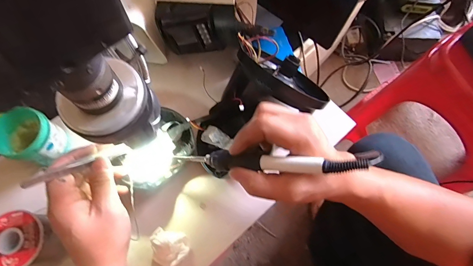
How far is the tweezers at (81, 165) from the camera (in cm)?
29.1
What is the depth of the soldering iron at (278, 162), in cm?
27.6
